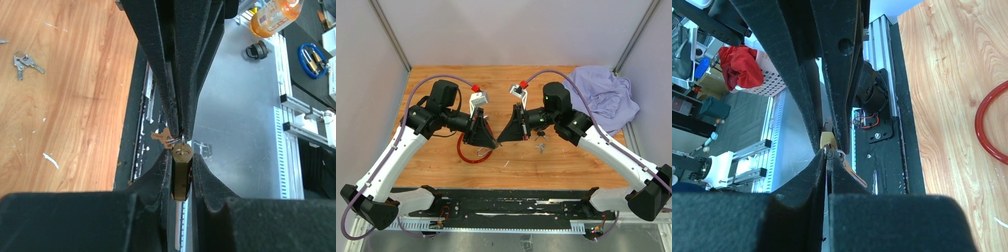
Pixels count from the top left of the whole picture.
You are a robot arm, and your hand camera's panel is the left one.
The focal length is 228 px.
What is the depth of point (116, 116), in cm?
45.9
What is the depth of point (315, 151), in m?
0.926
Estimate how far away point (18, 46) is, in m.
0.392
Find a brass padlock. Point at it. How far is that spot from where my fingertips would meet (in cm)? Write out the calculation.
Where the fingertips would meet: pixel (182, 156), depth ~ 14.9 cm
Brass padlock: pixel (183, 175), depth ~ 12.9 cm
Ahead = object depth - fingertip depth = 12.9 - 14.9 = -2.0 cm
Right of the fingertips ~ 0.1 cm
Down from the fingertips ~ 0.8 cm
Straight-line distance = sqrt(ahead**2 + right**2 + down**2) = sqrt((-2.0)**2 + 0.1**2 + 0.8**2) = 2.2 cm
